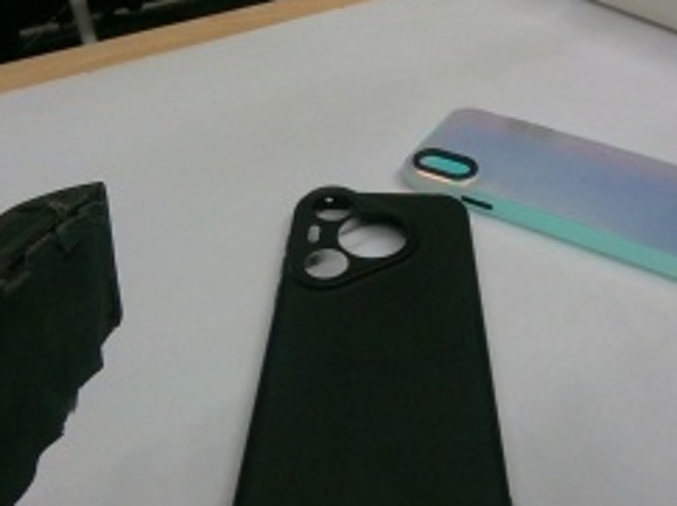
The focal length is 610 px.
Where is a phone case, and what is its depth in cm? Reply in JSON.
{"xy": [373, 437], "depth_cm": 18.3}
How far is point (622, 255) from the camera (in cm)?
25.7
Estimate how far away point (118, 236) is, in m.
0.273
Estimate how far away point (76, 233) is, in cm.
8.1
